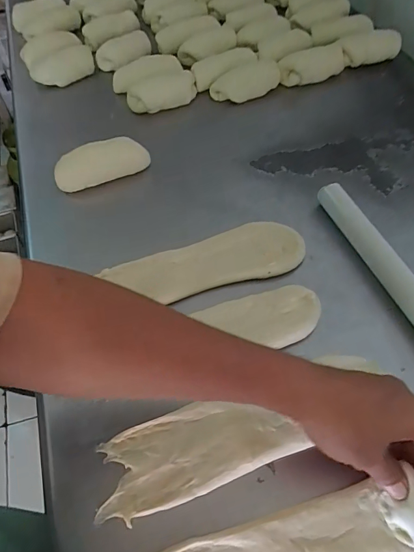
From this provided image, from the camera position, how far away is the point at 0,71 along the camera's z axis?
1606mm

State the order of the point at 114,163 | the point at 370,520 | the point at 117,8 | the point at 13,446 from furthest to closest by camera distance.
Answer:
the point at 13,446 > the point at 117,8 > the point at 114,163 > the point at 370,520

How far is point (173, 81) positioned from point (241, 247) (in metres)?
0.35

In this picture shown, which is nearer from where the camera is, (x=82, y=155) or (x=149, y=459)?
(x=149, y=459)

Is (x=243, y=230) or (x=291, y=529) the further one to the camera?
(x=243, y=230)

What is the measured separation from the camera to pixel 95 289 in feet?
0.85

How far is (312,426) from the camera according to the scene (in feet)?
0.95

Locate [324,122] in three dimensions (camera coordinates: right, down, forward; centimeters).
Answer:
(18.5, -24.3, 63.1)

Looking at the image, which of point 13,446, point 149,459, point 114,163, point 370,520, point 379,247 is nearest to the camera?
point 370,520

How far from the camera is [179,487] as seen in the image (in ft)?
1.12

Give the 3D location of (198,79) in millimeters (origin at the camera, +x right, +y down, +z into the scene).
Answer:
(-14, -331, 674)

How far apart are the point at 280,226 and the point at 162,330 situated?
27.4cm

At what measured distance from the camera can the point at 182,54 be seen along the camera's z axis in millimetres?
728

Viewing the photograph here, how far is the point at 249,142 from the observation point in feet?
2.06

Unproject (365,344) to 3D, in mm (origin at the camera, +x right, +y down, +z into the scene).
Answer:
(166, 71, 420)

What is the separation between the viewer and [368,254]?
0.46m

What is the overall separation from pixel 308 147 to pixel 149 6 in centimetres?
53.8

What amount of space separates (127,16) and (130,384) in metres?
0.82

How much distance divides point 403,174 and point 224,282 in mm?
304

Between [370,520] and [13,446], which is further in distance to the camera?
[13,446]

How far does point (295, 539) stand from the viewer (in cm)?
31.6

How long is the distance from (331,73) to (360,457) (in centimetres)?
63.8

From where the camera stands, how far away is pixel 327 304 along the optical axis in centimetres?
45.3
